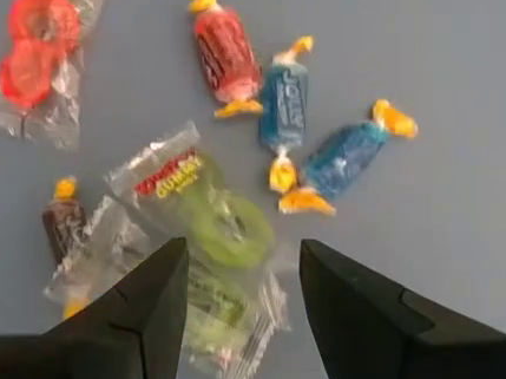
From the camera's view, which way should the red sweet be slid if it is meant to get closer to the red gummy packet at (37, 53) sideways: right or left? -> left
An arrow drawn on the photo from the red gummy packet at (37, 53) to the red sweet points which way horizontally, right or left? -> right
